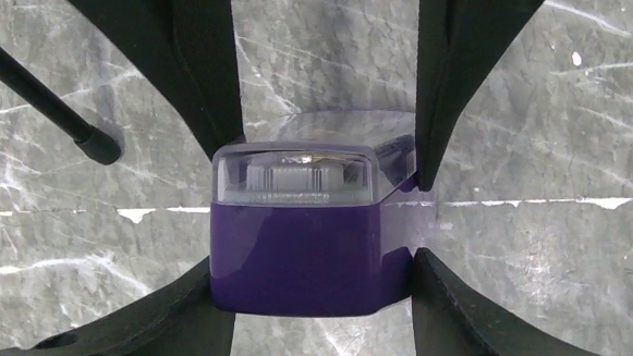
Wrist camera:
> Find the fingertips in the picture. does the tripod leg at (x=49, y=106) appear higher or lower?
higher
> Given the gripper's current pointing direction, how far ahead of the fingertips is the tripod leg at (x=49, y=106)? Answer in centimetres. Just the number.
12.3
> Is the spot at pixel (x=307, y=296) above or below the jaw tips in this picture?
below
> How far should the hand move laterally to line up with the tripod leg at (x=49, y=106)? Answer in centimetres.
left: 16.2
